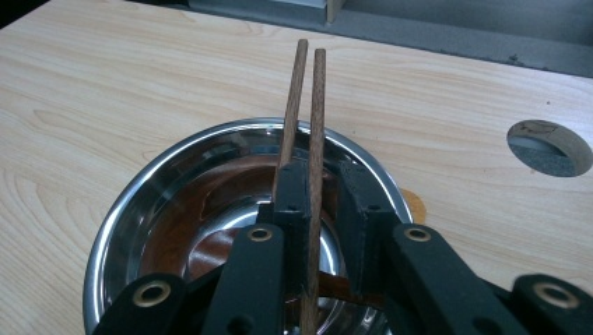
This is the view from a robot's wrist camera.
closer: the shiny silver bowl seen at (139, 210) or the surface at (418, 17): The shiny silver bowl seen at (139, 210).
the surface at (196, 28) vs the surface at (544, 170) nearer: The surface at (544, 170).
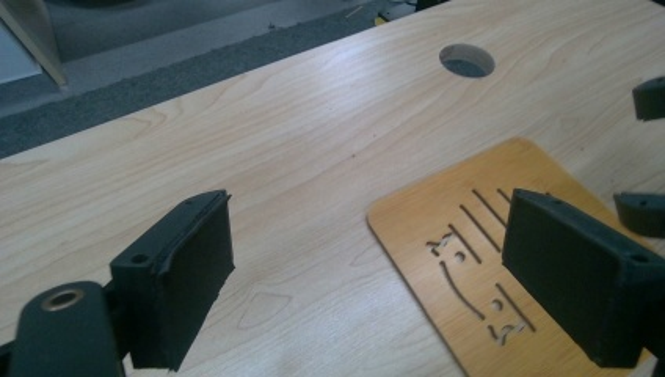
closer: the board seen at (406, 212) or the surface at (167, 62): The board seen at (406, 212).
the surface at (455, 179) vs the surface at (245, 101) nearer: The surface at (455, 179).
